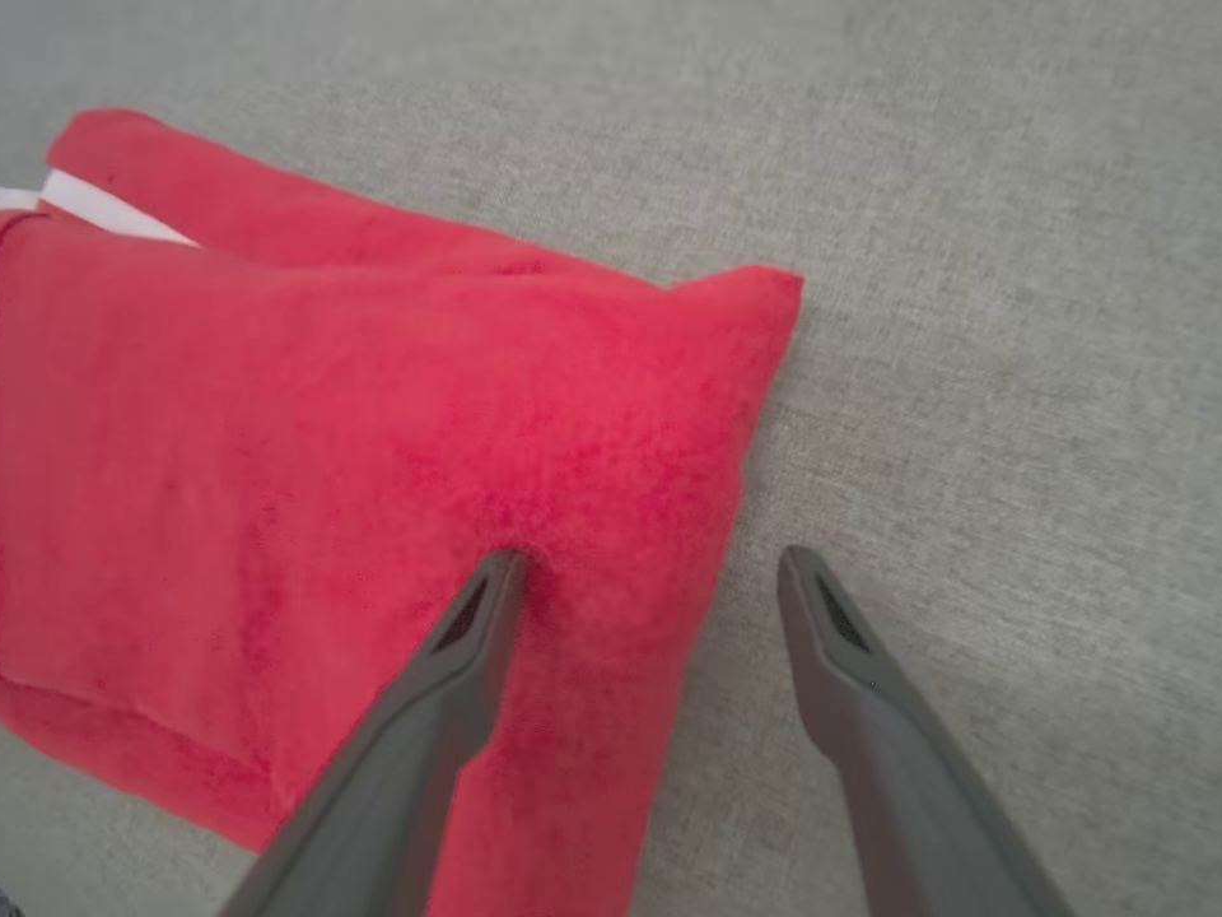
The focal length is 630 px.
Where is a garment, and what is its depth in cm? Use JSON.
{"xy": [204, 447], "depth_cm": 12.6}
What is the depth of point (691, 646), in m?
0.12
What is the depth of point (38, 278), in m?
0.13
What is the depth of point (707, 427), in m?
0.11
